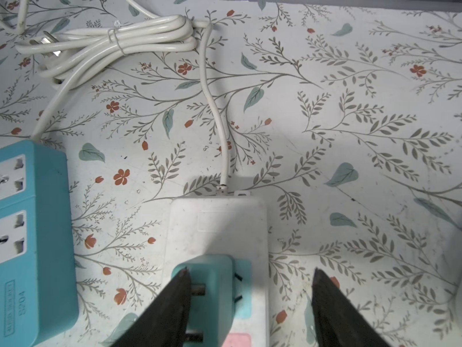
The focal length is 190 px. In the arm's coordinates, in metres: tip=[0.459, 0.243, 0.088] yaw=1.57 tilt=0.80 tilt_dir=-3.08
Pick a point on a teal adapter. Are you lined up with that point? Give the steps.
Teal adapter: pixel (32, 308)
Going straight down, the gripper lands at: (253, 267)
Offset right in the picture ≈ -0.160 m
Offset up in the picture ≈ -0.026 m
Picture right, in the arm's axes = (cos(yaw), sin(yaw)) = (cos(1.57), sin(1.57)) = (0.001, 1.000)
Picture up, in the arm's axes = (-sin(yaw), cos(yaw)) = (-1.000, 0.001)
Move = offset right × picture right + offset up × picture up = -0.160 × (0.001, 1.000) + (-0.026) × (-1.000, 0.001) = (0.026, -0.160) m
New position = tip + move = (0.459, 0.243) + (0.026, -0.160) = (0.485, 0.083) m
Distance to move = √(0.026² + (-0.160)²) = 0.162 m
Lined up (within 0.02 m)? 0.162 ≥ 0.02, so no
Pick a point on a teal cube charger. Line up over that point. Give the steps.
Teal cube charger: pixel (211, 269)
Going straight down, the gripper lands at: (253, 267)
Offset right in the picture ≈ -0.020 m
Offset up in the picture ≈ 0.004 m
Picture right, in the arm's axes = (cos(yaw), sin(yaw)) = (cos(1.57), sin(1.57)) = (0.001, 1.000)
Picture up, in the arm's axes = (-sin(yaw), cos(yaw)) = (-1.000, 0.001)
Move = offset right × picture right + offset up × picture up = -0.020 × (0.001, 1.000) + 0.004 × (-1.000, 0.001) = (-0.004, -0.020) m
New position = tip + move = (0.459, 0.243) + (-0.004, -0.020) = (0.455, 0.223) m
Distance to move = √((-0.004)² + (-0.020)²) = 0.02040 m
Lined up already (within 0.02 m)? 0.02040 ≥ 0.02, so no
